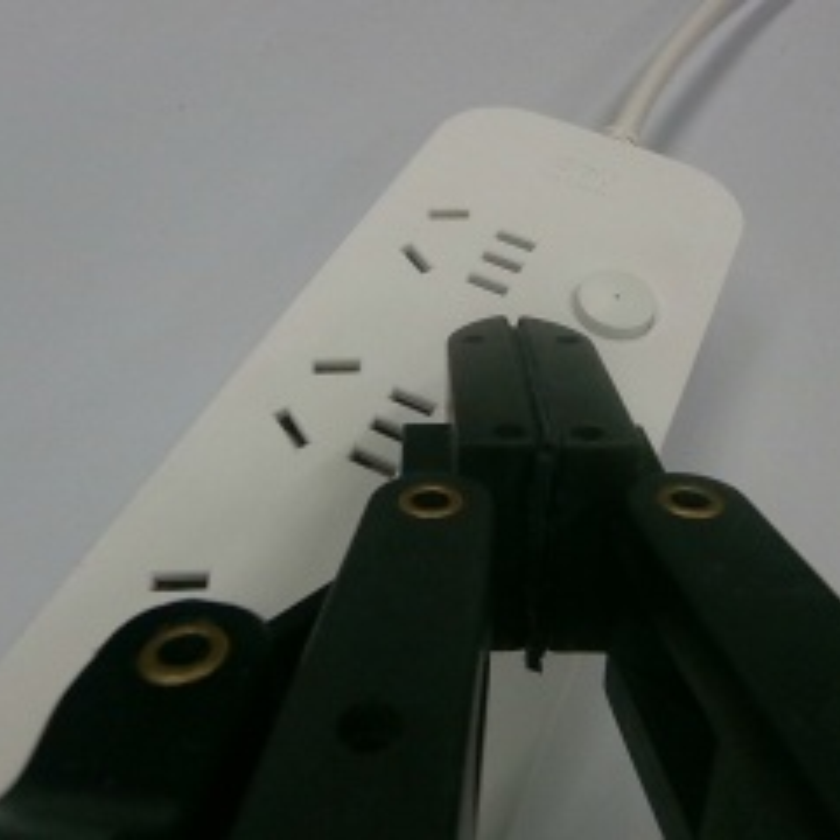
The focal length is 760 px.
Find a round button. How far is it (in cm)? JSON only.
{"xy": [617, 306], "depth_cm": 13.6}
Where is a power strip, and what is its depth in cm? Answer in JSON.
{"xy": [540, 194], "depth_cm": 15.4}
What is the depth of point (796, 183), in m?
0.210
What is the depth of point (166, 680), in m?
0.059
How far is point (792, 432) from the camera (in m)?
0.163
